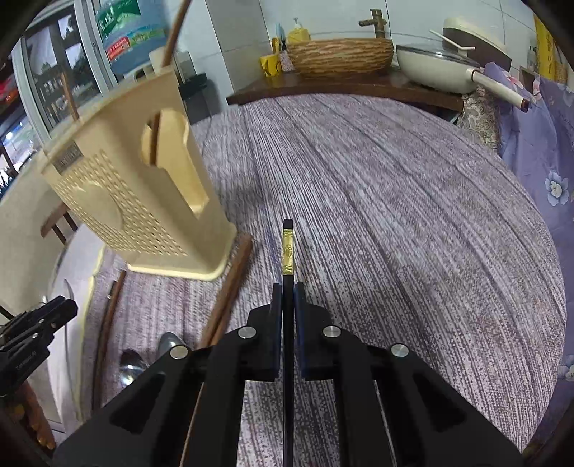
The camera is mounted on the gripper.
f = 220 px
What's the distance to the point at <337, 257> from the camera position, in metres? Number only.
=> 0.168
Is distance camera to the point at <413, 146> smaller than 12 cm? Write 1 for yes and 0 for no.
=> 0
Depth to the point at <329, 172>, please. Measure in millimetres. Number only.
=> 239
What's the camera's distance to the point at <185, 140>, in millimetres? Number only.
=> 127
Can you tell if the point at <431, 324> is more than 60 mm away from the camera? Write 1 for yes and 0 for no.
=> 1
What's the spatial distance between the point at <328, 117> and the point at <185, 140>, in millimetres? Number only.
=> 296
